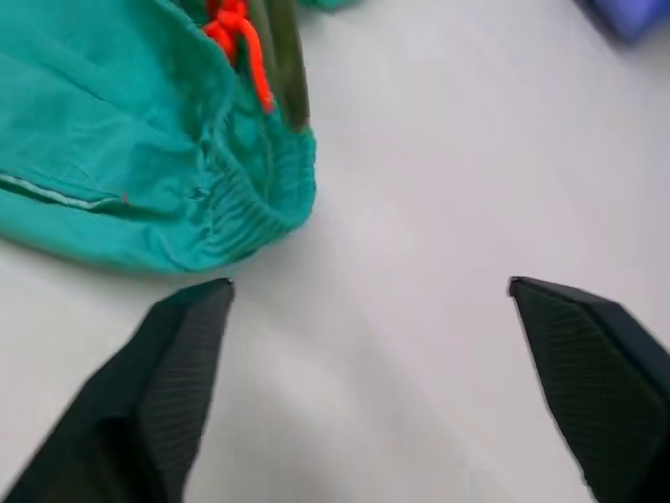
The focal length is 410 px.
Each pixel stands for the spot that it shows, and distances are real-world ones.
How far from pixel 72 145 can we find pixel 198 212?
2.05 inches

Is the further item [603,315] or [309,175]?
[309,175]

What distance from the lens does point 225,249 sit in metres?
0.15

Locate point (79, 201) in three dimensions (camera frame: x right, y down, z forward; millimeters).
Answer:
(-90, -18, 148)

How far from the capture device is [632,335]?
0.222 ft

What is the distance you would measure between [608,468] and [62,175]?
17.7 centimetres

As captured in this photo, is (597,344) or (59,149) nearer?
(597,344)

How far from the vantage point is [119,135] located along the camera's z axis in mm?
160

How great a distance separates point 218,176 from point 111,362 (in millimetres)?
109

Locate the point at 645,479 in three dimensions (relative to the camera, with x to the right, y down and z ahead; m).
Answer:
(0.047, 0.034, 0.061)

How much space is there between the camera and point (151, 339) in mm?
68

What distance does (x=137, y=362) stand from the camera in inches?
2.50

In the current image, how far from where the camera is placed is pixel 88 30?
0.566ft

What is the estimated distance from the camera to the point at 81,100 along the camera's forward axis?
16.2cm

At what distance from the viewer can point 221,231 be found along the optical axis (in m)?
0.16

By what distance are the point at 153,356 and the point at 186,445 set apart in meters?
0.02
